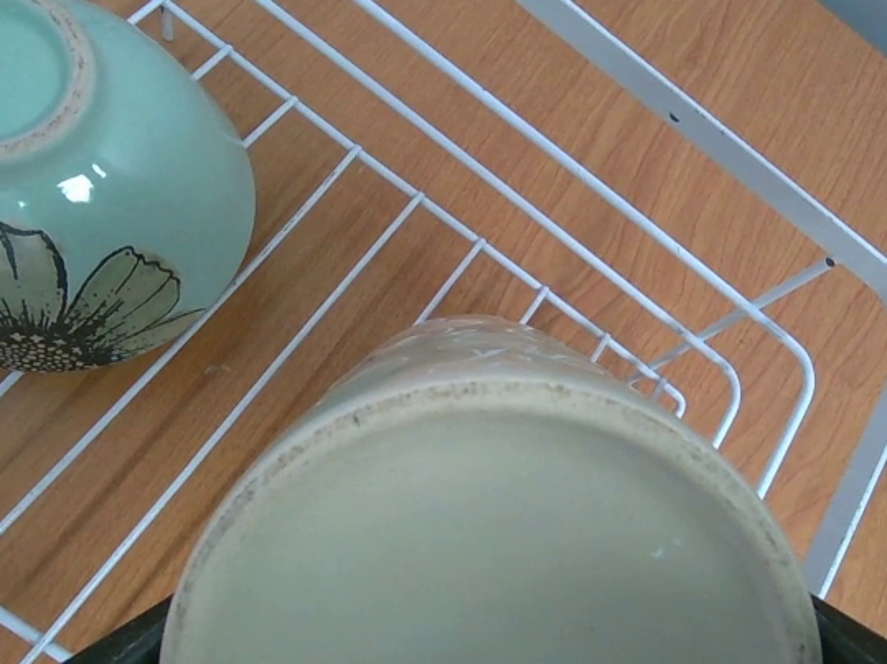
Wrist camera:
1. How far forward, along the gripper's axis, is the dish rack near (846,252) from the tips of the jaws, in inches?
4.6 inches
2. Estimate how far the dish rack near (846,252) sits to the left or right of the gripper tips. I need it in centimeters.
right by 10.7 centimeters
